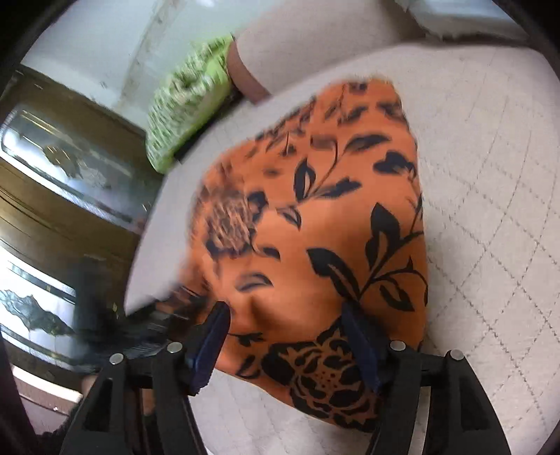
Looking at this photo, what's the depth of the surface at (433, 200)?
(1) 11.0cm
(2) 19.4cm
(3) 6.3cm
(1)

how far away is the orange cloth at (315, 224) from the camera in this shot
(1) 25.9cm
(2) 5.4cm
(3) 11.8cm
(3)

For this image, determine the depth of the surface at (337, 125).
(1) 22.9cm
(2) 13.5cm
(2)

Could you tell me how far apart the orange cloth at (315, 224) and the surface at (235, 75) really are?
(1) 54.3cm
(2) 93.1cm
(1)

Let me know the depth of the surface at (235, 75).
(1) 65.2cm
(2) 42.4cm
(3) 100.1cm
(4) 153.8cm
(2)

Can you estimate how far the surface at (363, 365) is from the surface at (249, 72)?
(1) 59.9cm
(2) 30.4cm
(1)

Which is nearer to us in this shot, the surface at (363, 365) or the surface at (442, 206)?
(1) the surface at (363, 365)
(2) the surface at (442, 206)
(1)

